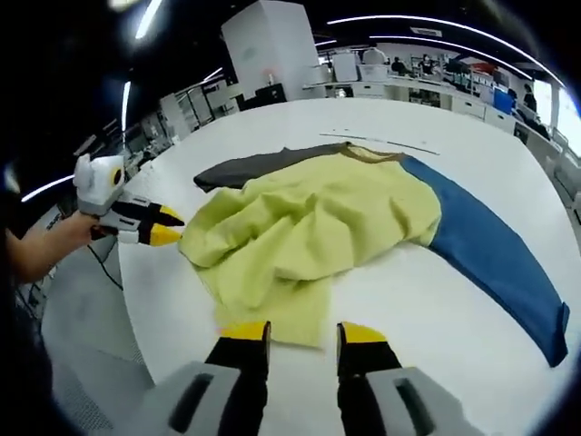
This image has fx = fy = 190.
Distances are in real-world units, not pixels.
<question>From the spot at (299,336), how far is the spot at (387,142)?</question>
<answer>0.396 m.</answer>
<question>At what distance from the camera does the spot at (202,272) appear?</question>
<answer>0.216 m.</answer>
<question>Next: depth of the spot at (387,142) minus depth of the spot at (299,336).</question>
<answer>0.208 m.</answer>
